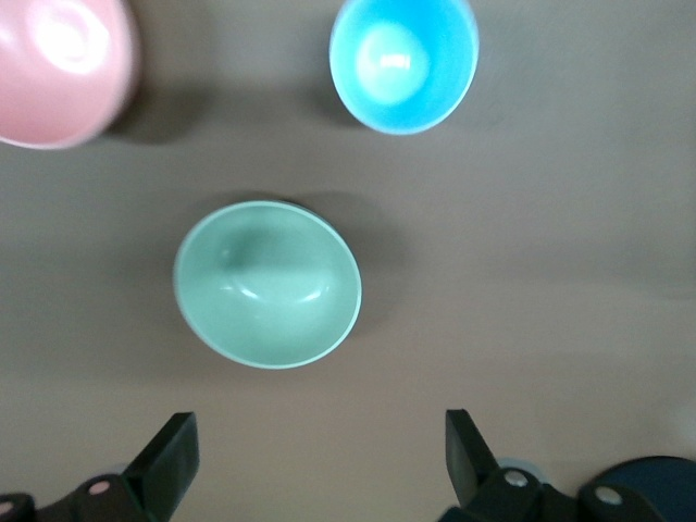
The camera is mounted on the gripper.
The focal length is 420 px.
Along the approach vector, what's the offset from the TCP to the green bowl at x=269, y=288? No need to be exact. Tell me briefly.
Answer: About 19 centimetres, forward only.
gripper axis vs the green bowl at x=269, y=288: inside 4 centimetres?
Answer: no
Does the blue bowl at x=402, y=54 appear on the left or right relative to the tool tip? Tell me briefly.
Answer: The blue bowl at x=402, y=54? right.
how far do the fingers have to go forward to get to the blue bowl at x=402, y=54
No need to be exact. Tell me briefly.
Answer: Something like 14 centimetres.
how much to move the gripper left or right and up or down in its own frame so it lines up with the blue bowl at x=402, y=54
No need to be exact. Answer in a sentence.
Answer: It's 5 centimetres right and 19 centimetres up.
